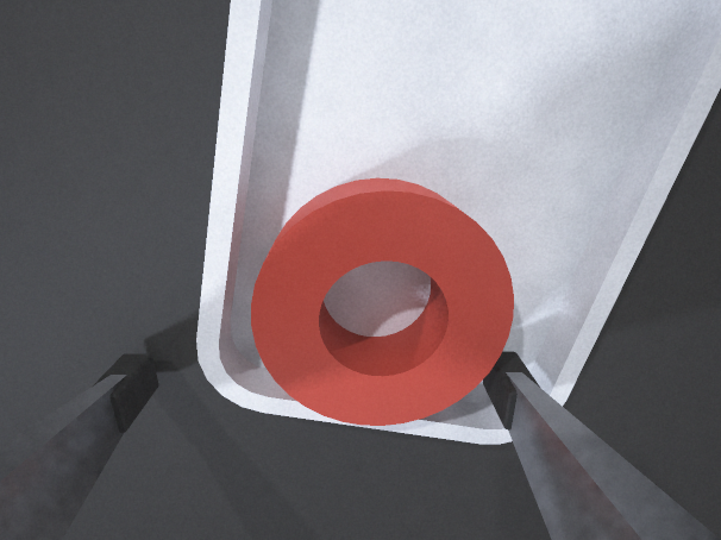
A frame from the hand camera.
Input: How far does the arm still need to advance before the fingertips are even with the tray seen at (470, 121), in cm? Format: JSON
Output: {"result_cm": 0.5}
